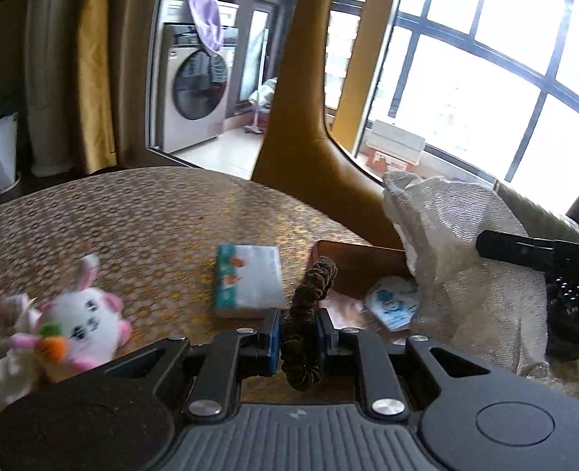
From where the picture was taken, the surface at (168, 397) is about 6.8 cm away.
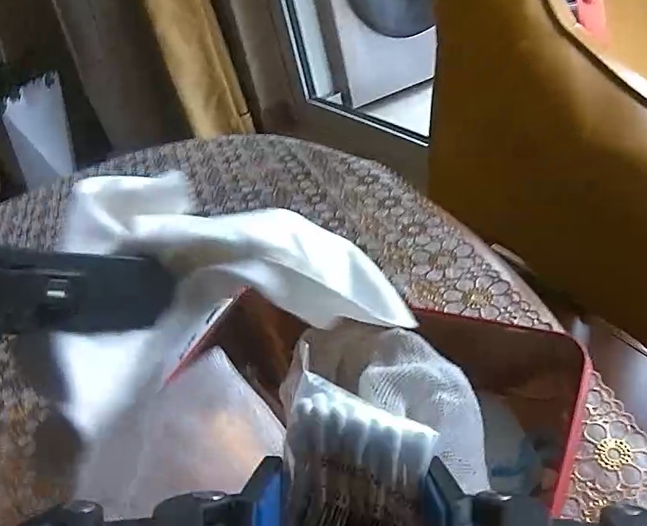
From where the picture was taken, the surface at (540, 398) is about 25.3 cm away.
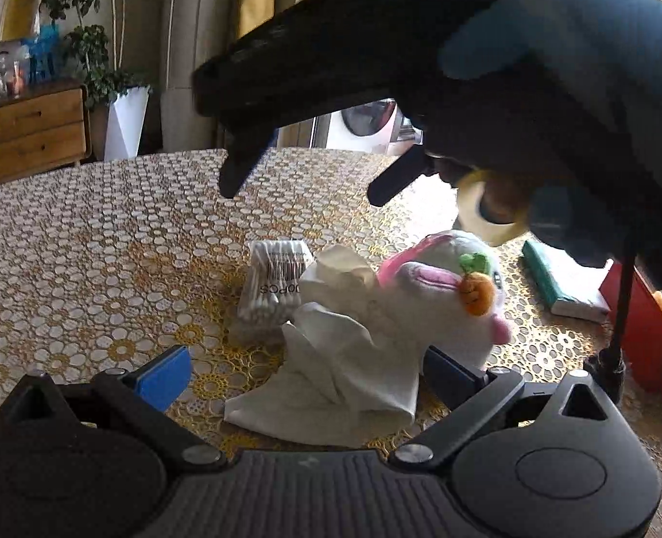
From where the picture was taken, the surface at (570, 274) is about 34.5 cm away.
